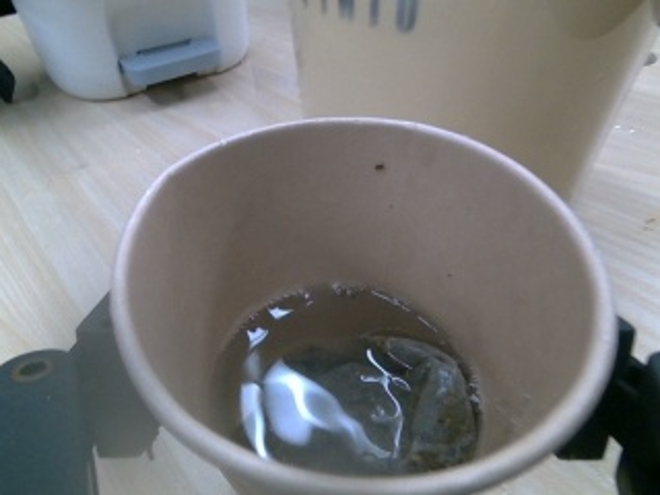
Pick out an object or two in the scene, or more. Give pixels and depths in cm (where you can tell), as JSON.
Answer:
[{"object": "cup", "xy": [370, 225], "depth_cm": 12.6}, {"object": "soaked tea bag", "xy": [370, 403]}]

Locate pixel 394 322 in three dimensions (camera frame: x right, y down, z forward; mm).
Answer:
(19, 23, 138)

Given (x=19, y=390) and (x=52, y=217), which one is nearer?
(x=19, y=390)

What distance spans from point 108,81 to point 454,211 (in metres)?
0.295

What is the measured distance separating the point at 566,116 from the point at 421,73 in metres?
0.053

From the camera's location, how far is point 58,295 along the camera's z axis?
0.177m

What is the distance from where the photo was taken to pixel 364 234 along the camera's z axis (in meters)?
0.130

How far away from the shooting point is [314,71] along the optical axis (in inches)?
7.05

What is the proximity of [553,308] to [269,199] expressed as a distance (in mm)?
66

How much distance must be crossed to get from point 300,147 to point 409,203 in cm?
3.1

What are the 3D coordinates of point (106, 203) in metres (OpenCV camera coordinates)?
(-0.117, -0.023, 0.224)

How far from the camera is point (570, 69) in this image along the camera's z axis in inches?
5.71

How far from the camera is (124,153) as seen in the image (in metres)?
0.260

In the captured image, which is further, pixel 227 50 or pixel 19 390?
pixel 227 50

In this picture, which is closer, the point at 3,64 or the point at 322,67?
the point at 322,67

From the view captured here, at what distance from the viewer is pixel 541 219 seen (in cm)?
8.5

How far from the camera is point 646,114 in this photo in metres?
0.289

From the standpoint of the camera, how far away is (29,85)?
338 millimetres
